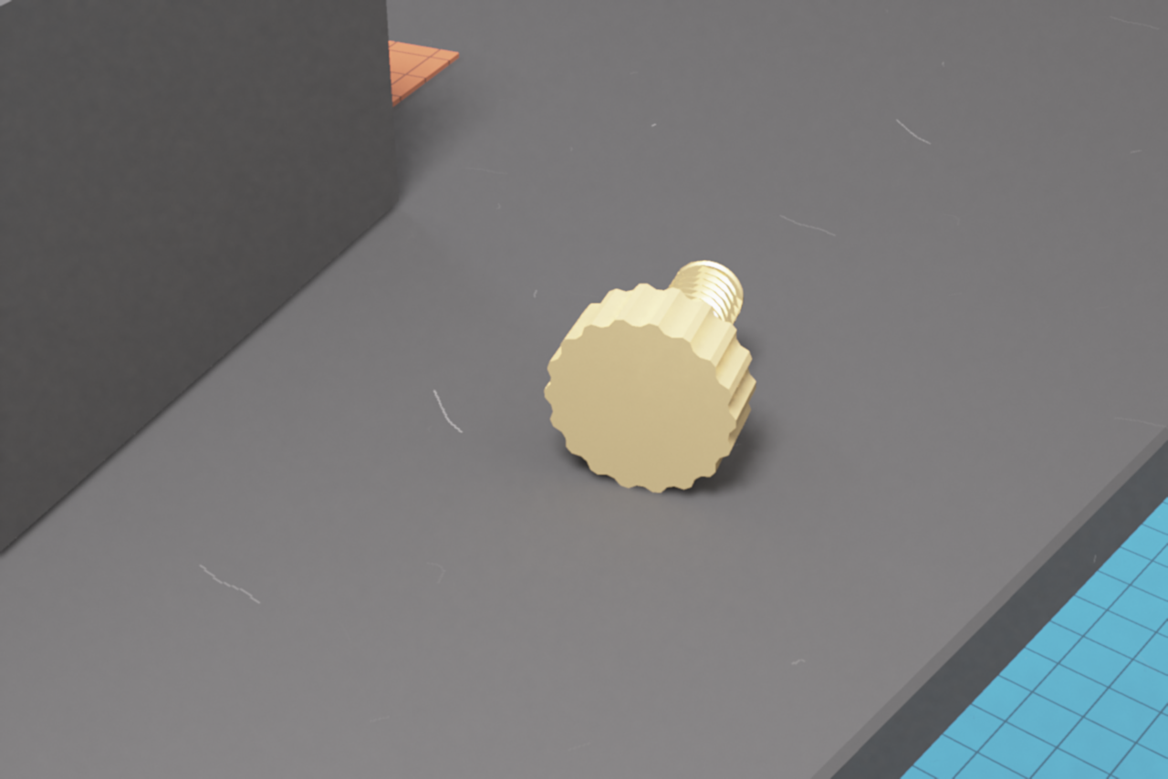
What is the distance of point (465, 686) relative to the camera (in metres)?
0.362

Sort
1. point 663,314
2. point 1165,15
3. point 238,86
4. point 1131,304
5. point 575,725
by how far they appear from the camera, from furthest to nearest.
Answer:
point 1165,15, point 1131,304, point 238,86, point 663,314, point 575,725

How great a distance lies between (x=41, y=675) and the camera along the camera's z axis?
365 mm

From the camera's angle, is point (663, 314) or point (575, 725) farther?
point (663, 314)

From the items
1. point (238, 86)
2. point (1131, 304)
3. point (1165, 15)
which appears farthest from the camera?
point (1165, 15)

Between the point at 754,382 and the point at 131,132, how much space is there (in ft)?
0.527

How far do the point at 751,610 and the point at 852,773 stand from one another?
1.83 inches

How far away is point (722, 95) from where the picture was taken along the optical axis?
0.629m

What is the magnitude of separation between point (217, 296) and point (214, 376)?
22 millimetres

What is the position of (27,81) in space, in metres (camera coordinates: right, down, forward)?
(-0.120, -0.067, 0.372)

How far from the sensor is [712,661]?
0.369m

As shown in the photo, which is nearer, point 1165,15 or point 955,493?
point 955,493

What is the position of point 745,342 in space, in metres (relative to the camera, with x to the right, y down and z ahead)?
(0.045, -0.013, 0.481)

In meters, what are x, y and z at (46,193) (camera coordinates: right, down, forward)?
(-0.121, -0.044, 0.386)

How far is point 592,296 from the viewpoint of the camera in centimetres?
50.3

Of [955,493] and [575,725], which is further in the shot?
[955,493]

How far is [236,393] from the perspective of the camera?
45.8 centimetres

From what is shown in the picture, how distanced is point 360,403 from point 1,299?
0.345 ft

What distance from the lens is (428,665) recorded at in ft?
1.207

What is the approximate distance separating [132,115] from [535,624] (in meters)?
0.155

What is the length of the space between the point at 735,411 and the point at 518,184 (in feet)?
0.614

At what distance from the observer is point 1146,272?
0.516m

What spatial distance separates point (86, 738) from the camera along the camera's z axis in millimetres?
349
